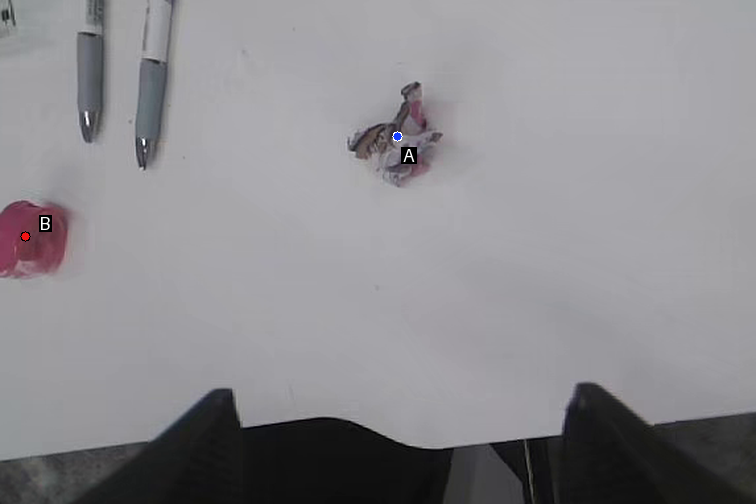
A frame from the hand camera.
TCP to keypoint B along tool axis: 9 inches
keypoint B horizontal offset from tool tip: 7 inches left
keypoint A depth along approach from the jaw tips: 7 inches
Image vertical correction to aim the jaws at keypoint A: Up
